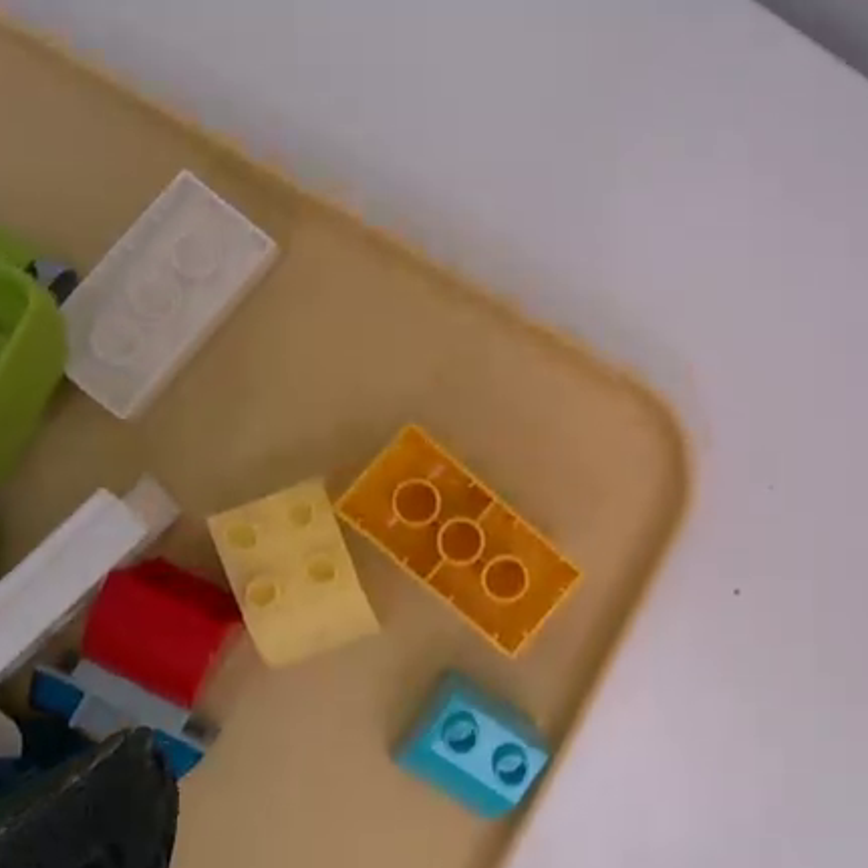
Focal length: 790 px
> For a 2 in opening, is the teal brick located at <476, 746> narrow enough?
Yes.
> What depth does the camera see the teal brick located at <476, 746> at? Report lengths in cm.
That's 21.0 cm.
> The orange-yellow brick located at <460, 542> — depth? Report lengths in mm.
220 mm.
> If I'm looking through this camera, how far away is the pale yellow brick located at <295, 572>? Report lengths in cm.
21.3 cm.
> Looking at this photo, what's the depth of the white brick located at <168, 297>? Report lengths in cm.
21.8 cm or so.
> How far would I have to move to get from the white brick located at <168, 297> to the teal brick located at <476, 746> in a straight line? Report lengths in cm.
15.0 cm
